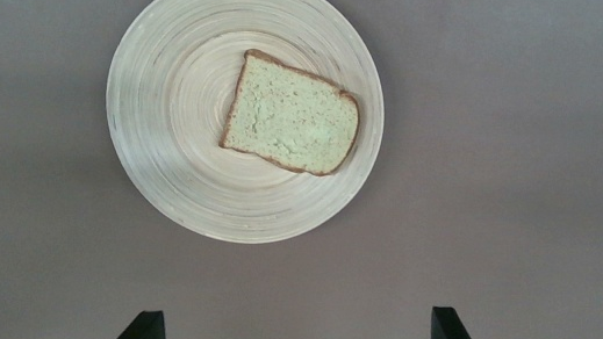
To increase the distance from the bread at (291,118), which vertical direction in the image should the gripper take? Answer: Down
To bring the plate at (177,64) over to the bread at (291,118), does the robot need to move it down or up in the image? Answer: Down
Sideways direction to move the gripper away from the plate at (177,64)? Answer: Right
